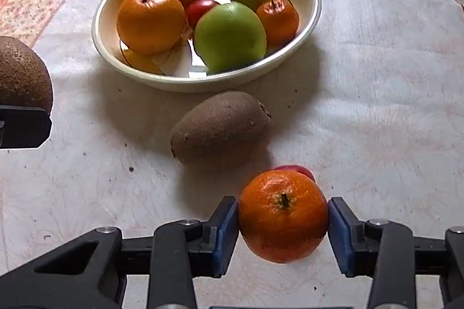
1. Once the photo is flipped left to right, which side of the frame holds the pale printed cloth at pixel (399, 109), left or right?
left
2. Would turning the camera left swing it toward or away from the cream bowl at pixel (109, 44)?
toward
